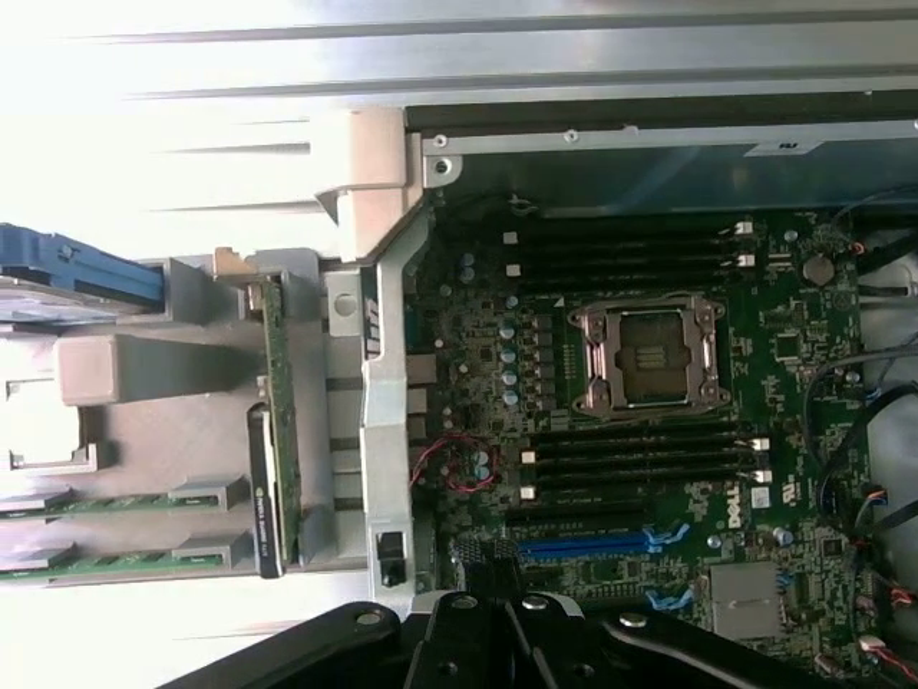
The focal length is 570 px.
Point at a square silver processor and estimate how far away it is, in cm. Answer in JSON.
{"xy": [743, 589], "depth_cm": 35.5}
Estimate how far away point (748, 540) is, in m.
0.361
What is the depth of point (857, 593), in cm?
36.3
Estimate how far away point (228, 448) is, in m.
0.365
